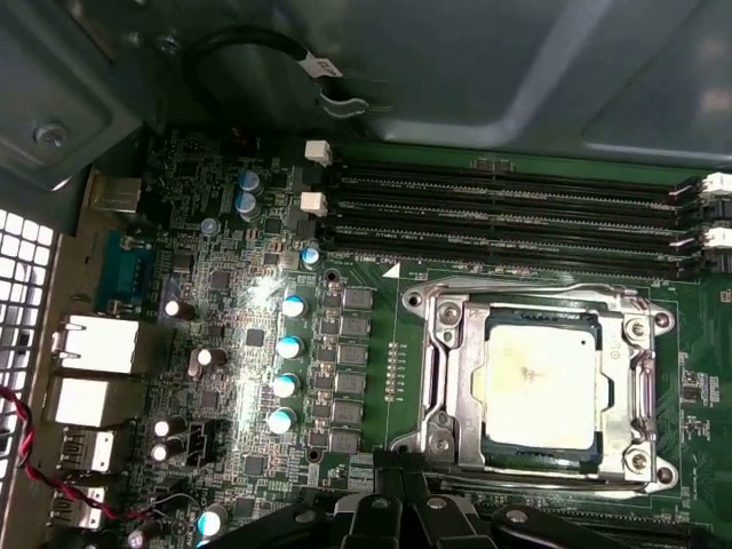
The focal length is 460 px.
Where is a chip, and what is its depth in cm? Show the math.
Position in the image: (355, 355)
Edge pixels: (337, 355), (367, 355)
Apparent span = 367 - 337 = 30 px
Physical span: about 1.1 cm
Depth = focal length * physical span / apparent span = 460 * 1.1 / 30 = 16.9 cm
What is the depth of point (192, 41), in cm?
13.2
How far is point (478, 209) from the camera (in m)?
0.176
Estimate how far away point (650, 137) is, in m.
0.166
